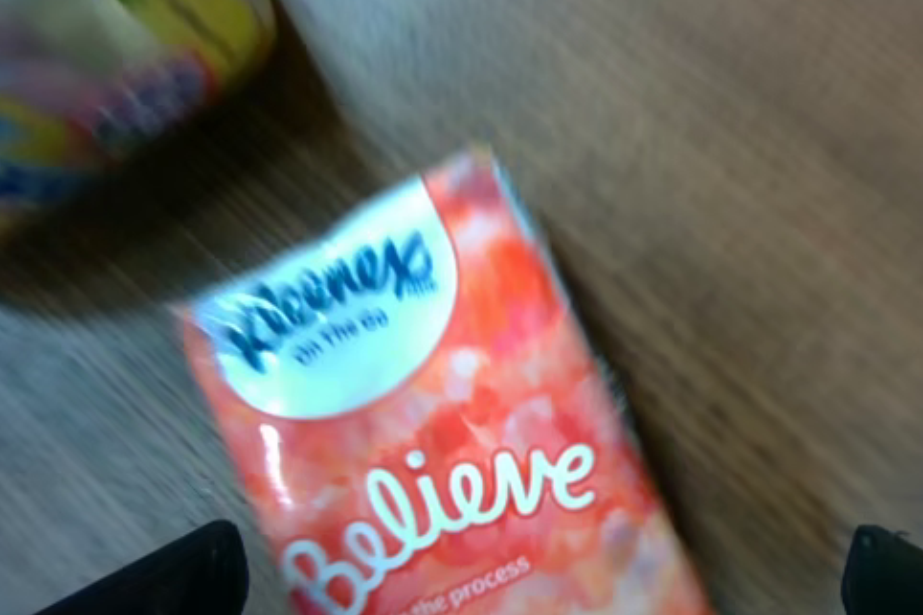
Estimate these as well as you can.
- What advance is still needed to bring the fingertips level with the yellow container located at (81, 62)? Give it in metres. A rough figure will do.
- 0.02 metres.
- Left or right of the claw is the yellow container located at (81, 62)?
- Left.
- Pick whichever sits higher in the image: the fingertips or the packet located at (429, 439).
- The packet located at (429, 439).
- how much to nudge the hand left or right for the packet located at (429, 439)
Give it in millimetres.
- 14 millimetres left.
